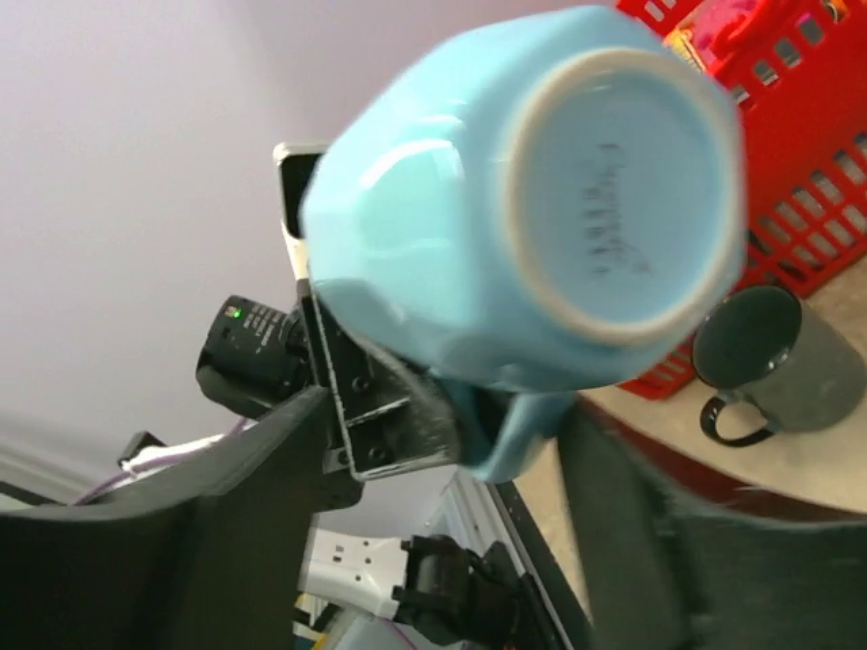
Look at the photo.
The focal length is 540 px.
Tell me which way, left or right, the TCP should go for the light blue mug located at (522, 222).
Answer:
right
Which way is the dark grey mug located at (795, 382) from the fingertips, left or right, and how far in millimetres? Positive means left.
Answer:
-245
How far must I push the gripper forward so the fingertips line up with the dark grey mug located at (795, 382) in millimetres?
Answer:
126
